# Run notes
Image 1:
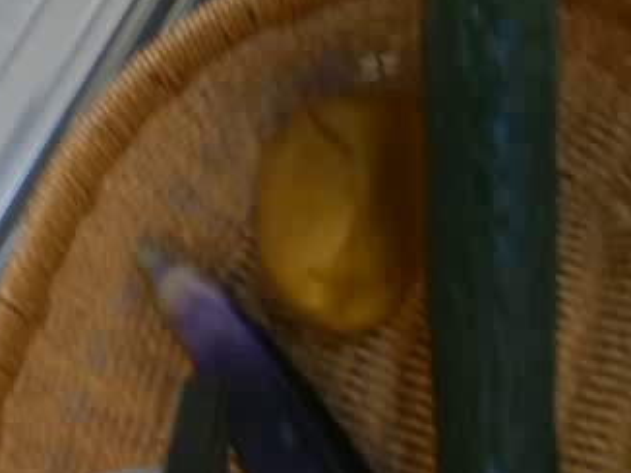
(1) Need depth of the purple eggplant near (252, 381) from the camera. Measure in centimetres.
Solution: 39.4 centimeters.
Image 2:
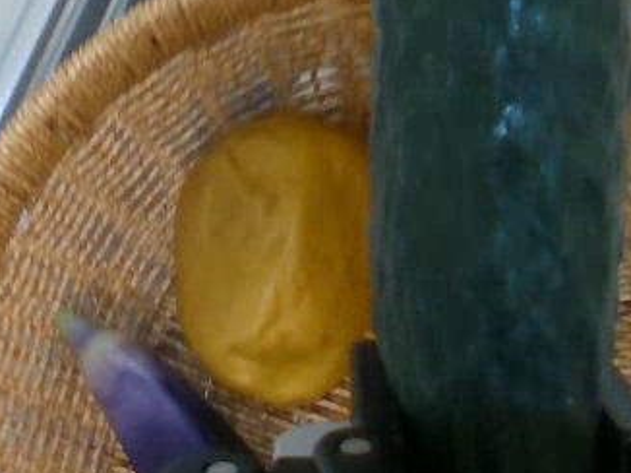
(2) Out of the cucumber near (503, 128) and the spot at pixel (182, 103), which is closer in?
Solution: The cucumber near (503, 128).
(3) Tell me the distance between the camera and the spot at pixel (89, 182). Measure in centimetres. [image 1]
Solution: 40.9 centimeters.
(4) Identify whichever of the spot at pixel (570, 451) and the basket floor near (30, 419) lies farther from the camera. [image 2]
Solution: The basket floor near (30, 419).
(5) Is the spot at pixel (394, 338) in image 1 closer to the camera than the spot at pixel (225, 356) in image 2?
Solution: No.
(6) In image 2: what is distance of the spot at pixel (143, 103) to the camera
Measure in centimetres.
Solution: 36.7 centimeters.
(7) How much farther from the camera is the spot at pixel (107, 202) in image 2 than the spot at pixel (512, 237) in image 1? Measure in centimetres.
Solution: 6.3 centimeters.
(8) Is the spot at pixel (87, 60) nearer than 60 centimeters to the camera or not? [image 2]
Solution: Yes.
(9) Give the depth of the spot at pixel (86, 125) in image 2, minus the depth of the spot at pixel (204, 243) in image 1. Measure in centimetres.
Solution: -8.3 centimeters.
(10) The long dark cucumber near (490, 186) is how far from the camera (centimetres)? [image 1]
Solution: 32.2 centimeters.
